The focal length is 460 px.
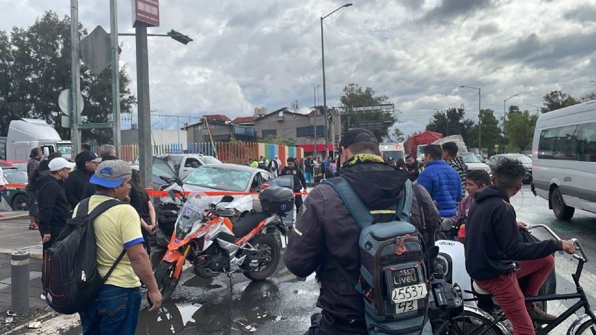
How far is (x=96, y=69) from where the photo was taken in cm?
800

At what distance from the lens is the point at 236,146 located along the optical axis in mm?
29234

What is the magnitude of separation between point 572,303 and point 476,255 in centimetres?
141

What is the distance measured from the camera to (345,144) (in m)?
2.62

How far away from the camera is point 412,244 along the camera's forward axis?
223cm

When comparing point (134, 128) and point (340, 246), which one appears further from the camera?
point (134, 128)

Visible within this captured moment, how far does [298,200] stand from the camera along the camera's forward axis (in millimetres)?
13531

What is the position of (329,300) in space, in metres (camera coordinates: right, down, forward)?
(0.16, 0.69, 2.35)

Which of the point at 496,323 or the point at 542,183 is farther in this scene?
the point at 542,183

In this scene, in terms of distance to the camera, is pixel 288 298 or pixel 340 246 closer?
pixel 340 246

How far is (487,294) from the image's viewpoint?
3.52m

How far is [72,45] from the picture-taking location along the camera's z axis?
27.0 feet

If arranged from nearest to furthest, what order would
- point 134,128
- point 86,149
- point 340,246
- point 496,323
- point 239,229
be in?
point 340,246 → point 496,323 → point 239,229 → point 86,149 → point 134,128

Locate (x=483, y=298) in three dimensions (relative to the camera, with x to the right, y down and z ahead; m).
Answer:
(1.47, 1.03, 3.59)

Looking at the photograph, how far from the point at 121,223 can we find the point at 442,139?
27.9 meters

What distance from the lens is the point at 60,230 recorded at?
5.37 meters

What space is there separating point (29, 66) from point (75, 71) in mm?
36206

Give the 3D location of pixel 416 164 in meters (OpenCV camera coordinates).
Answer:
(3.11, -0.09, 11.93)

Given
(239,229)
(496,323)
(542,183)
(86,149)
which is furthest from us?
(542,183)

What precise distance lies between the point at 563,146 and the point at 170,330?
376 inches

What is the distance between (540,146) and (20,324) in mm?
11711

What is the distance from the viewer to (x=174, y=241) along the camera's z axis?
5.61 metres

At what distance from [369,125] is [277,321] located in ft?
174
